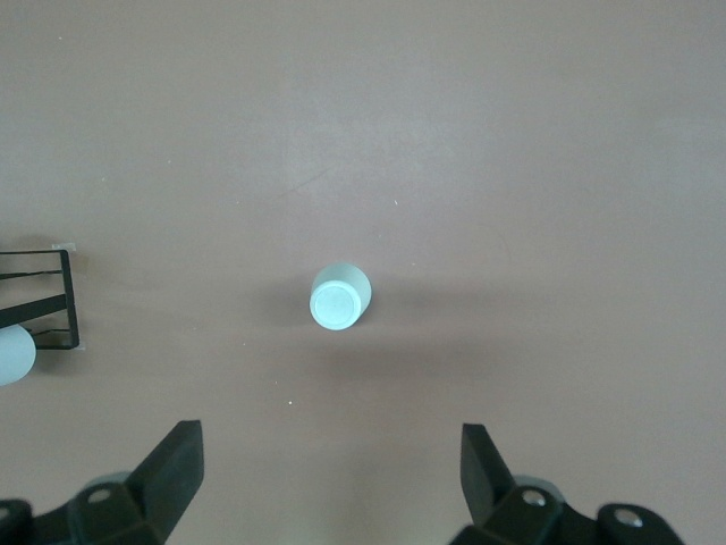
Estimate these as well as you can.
depth from camera for pixel (x=278, y=268)
Answer in a sentence. Pixel (x=278, y=268) is at a depth of 56.3 centimeters.
I need the actual distance from pixel (x=278, y=268) to pixel (x=379, y=168), not the on-screen one. Answer in a sentence. The straight-line distance between pixel (x=278, y=268) and pixel (x=379, y=168) is 17.9 centimeters.
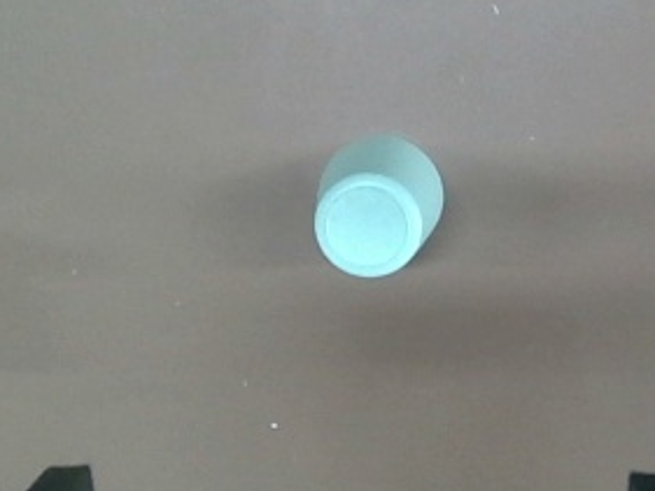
depth from camera for pixel (x=474, y=399)
Answer in a sentence. Pixel (x=474, y=399) is at a depth of 57.9 centimeters.
I need the actual distance from pixel (x=576, y=292) to pixel (x=273, y=12), not the on-screen one. Answer in a sentence. The straight-line distance between pixel (x=576, y=292) and pixel (x=273, y=12) is 25.2 centimeters.
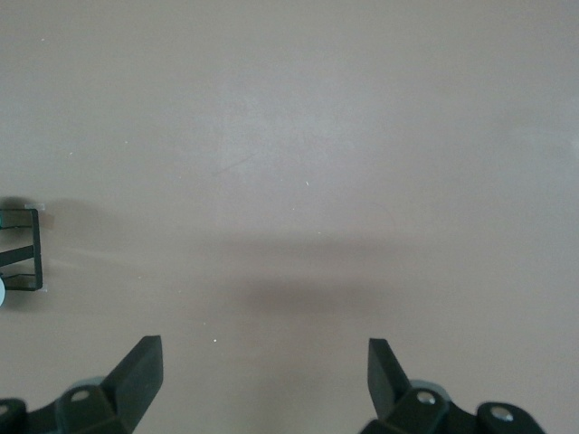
depth from camera for pixel (x=189, y=273)
Answer in a sentence. Pixel (x=189, y=273) is at a depth of 56.4 centimeters.
I need the actual distance from pixel (x=62, y=89) to pixel (x=354, y=246), not the on-screen one. Answer in a sentence. The straight-line distance between pixel (x=62, y=89) and pixel (x=354, y=246) is 51.1 centimeters.
